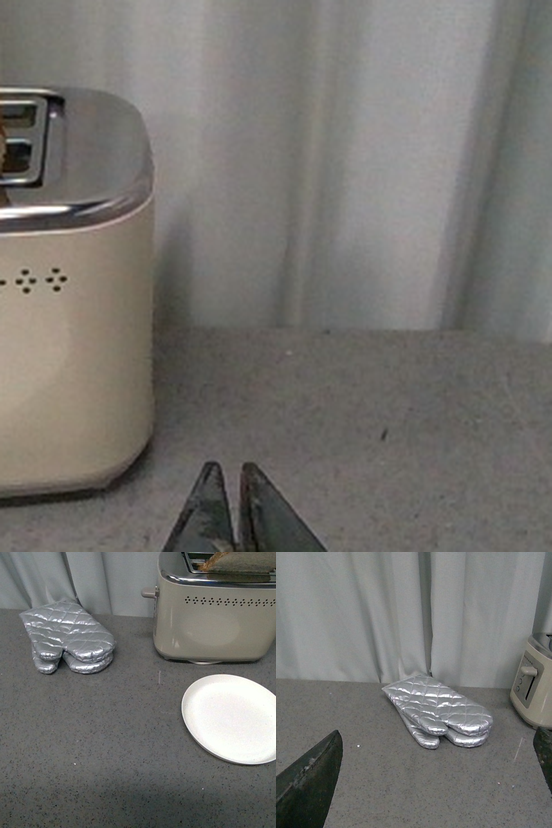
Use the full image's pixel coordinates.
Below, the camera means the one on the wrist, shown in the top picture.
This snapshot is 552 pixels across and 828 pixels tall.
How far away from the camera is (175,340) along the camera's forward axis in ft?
1.98

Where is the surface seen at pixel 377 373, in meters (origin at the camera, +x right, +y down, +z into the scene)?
(0.064, 0.063, 0.592)

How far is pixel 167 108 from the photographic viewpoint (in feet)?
1.86

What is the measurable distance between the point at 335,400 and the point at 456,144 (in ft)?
0.57

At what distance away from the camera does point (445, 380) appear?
59.2cm

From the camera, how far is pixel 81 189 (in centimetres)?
38.4

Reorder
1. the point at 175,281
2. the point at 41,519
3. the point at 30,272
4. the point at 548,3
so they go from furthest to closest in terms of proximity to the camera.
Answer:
the point at 175,281 → the point at 548,3 → the point at 41,519 → the point at 30,272

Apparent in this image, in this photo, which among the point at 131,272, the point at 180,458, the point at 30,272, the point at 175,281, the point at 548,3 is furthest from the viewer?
the point at 175,281

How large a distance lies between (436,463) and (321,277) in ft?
0.61

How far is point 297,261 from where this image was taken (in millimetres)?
661

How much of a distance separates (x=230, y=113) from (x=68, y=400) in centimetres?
22.9

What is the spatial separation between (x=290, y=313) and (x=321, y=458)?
0.19 m

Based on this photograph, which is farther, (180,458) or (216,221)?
(216,221)

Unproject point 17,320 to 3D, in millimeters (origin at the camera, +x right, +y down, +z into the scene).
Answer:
(-116, 20, 389)

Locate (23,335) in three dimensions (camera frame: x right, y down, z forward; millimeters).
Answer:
(-114, 27, 394)

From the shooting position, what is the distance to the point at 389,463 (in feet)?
1.70

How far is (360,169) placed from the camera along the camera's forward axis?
61.3 centimetres

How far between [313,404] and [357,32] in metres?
0.23

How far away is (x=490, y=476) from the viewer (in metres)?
0.52

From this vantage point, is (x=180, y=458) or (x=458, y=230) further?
(x=458, y=230)

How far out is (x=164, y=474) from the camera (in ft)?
1.61

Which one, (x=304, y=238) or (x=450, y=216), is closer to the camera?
(x=450, y=216)

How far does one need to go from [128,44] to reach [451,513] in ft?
1.11
